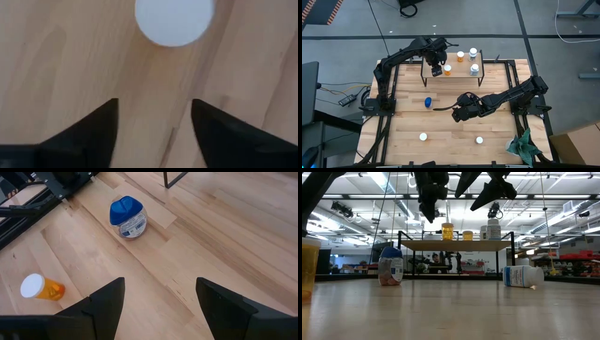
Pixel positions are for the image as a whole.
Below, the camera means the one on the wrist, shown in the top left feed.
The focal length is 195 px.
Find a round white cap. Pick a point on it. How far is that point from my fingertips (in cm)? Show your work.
Where the fingertips would meet: pixel (158, 109), depth ~ 11.0 cm
Round white cap: pixel (173, 7), depth ~ 9.9 cm
Forward = object depth - fingertip depth = 9.9 - 11.0 = -1.1 cm
Right of the fingertips ~ 0.7 cm
Down from the fingertips ~ -5.4 cm
Straight-line distance = sqrt(forward**2 + right**2 + down**2) = sqrt((-1.1)**2 + 0.7**2 + (-5.4)**2) = 5.6 cm
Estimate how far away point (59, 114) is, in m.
0.186
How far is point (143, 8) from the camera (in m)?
0.100
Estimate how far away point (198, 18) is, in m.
0.099
